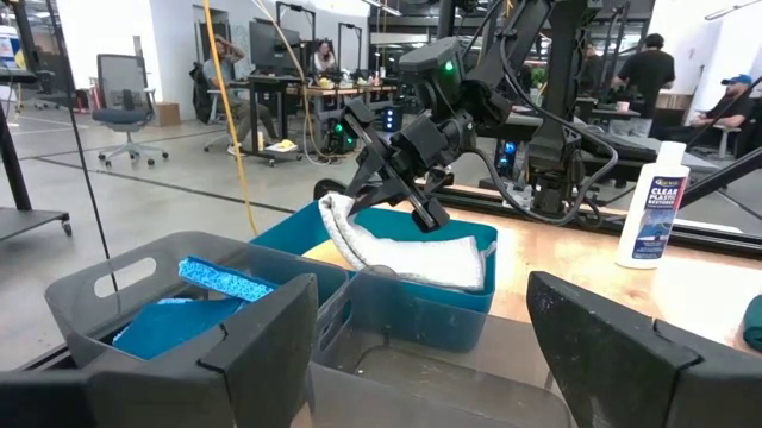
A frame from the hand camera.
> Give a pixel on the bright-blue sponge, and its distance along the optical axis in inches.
<226, 279>, 11.7 inches
